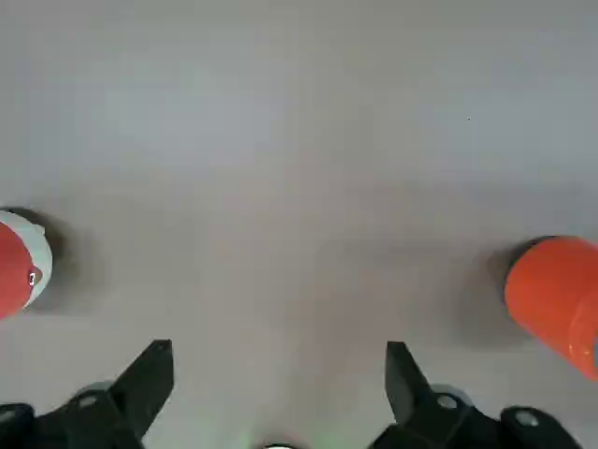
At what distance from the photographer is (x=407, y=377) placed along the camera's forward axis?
0.110 m

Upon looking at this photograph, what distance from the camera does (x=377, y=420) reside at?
70.7 cm

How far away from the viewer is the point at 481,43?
0.558 m

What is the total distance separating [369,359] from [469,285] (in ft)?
0.744

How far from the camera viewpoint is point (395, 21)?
0.553m

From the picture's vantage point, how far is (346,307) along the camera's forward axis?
2.153 ft

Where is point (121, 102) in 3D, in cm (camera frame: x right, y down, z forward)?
(-29.1, -20.8, 58.7)

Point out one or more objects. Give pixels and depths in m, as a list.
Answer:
- bin [555,300]: 0.524 m

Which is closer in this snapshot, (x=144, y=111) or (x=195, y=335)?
(x=144, y=111)

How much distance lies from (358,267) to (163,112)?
42.0 cm

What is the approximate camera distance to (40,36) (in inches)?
22.32

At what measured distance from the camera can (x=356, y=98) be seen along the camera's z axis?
58.0cm

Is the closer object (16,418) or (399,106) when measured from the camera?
(16,418)

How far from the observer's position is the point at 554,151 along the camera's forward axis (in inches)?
23.28

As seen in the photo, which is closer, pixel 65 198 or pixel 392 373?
pixel 392 373

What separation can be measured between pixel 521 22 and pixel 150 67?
58.1cm

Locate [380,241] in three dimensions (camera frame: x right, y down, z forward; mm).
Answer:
(139, 21, 630)

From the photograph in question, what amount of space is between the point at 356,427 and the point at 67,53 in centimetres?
83.6
